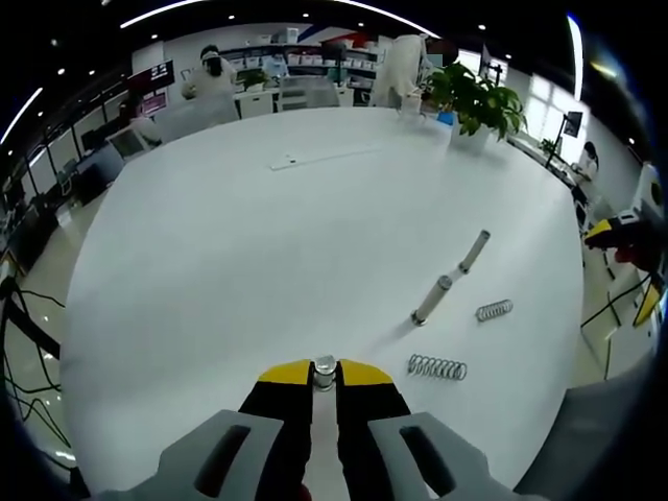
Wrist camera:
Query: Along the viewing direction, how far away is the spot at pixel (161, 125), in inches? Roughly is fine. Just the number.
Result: 26
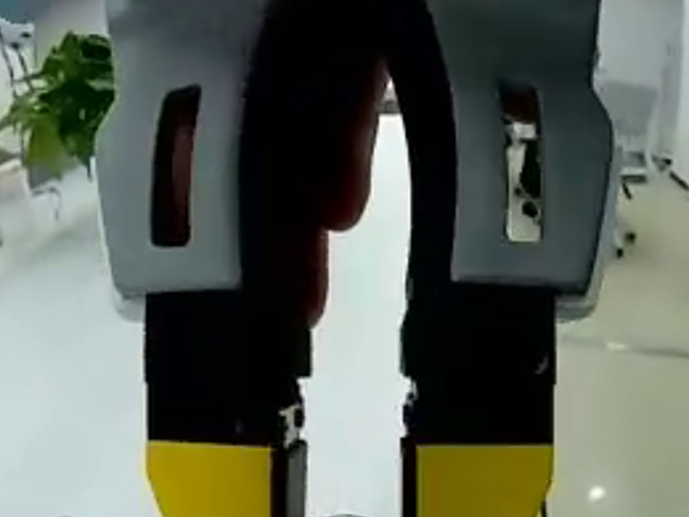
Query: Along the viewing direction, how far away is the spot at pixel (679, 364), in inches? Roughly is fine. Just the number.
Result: 73
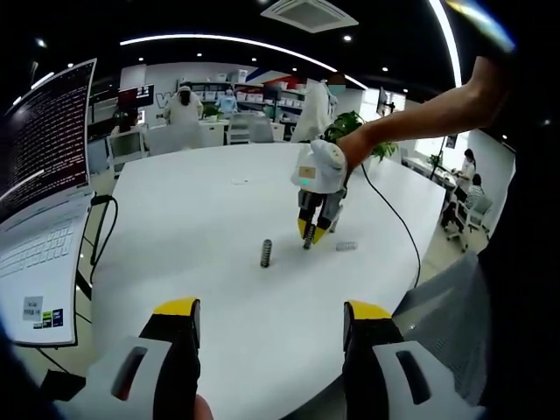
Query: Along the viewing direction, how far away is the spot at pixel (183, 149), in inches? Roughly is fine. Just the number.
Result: 46
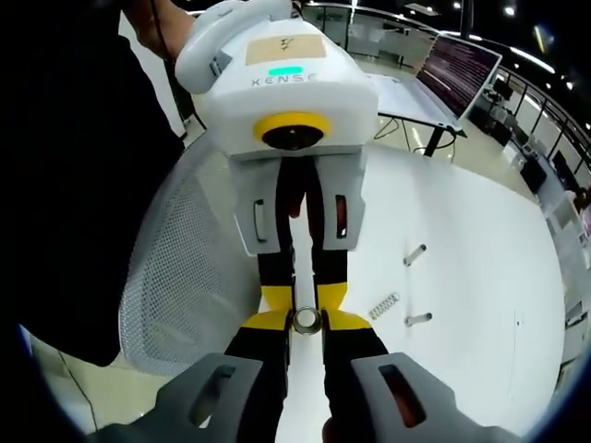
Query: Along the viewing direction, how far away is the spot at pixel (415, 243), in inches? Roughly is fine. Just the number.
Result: 13
